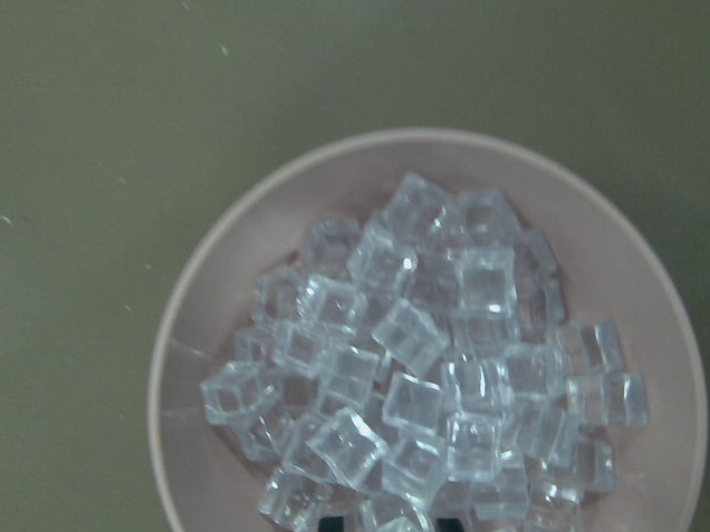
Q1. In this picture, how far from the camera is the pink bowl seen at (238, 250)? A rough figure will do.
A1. around 21 cm

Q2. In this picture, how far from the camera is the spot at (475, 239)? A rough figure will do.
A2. around 22 cm

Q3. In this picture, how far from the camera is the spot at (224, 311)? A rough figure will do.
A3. around 22 cm

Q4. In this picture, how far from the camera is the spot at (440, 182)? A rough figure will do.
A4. around 22 cm

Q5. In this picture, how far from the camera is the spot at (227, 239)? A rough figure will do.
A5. around 19 cm

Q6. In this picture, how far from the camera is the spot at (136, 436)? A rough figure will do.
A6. around 28 cm

